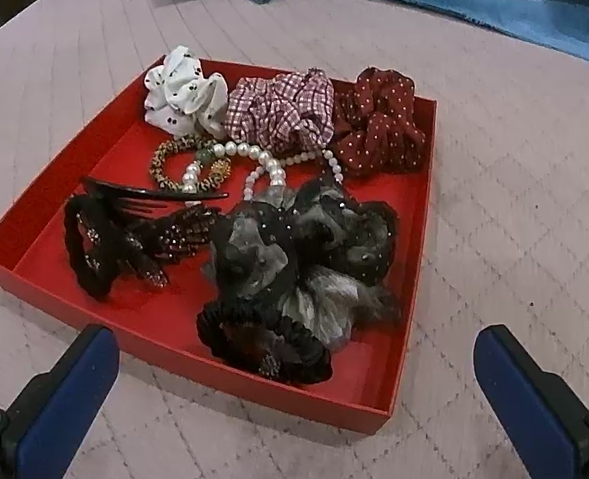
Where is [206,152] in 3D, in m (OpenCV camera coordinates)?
(-0.059, -0.058, 0.273)

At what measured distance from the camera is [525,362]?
0.086 m

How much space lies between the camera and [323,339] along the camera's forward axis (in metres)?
0.179

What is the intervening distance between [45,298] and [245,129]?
0.169 meters

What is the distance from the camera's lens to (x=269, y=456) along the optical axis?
0.570 ft

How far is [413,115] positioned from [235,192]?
0.144 m

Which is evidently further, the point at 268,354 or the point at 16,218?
the point at 16,218

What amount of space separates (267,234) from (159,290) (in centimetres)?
7.6

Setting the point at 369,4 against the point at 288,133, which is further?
the point at 369,4

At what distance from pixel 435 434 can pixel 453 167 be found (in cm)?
19.4

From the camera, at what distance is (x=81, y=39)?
1.451 ft

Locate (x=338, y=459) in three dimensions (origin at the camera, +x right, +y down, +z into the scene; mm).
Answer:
(20, 101, 172)

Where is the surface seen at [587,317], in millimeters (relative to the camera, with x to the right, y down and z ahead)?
(182, 52, 213)

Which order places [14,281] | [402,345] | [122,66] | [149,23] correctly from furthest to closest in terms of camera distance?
[149,23] → [122,66] → [14,281] → [402,345]

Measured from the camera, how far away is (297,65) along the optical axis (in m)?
0.381

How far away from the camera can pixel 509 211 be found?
0.269m

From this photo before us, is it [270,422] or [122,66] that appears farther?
[122,66]

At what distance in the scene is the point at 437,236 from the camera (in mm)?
255

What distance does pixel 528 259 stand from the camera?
243 millimetres

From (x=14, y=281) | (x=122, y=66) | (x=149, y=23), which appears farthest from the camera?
(x=149, y=23)

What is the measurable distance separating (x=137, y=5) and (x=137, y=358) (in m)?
0.506

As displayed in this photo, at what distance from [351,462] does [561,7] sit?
0.615 m

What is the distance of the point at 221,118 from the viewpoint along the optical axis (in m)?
0.281
